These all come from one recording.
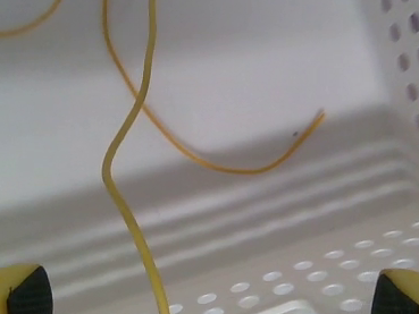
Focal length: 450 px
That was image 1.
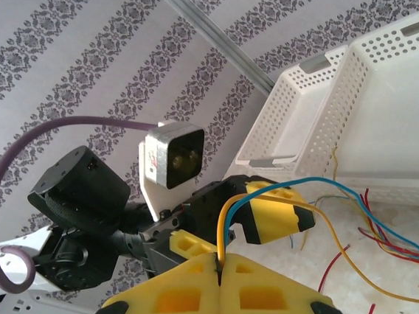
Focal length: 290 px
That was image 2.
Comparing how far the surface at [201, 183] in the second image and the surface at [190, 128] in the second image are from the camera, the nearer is the surface at [190, 128] in the second image.
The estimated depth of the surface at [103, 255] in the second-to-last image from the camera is 206 mm.
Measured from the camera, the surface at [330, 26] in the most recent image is 691 mm away.
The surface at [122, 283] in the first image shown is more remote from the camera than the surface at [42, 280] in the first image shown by 115 mm.
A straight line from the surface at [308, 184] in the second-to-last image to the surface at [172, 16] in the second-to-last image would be 104 mm long.
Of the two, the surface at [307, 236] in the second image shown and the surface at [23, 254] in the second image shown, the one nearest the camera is the surface at [23, 254] in the second image shown.
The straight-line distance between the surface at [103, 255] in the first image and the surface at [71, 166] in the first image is 43 mm.
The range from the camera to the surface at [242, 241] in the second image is 630 mm.
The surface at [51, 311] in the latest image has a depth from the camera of 451 mm.
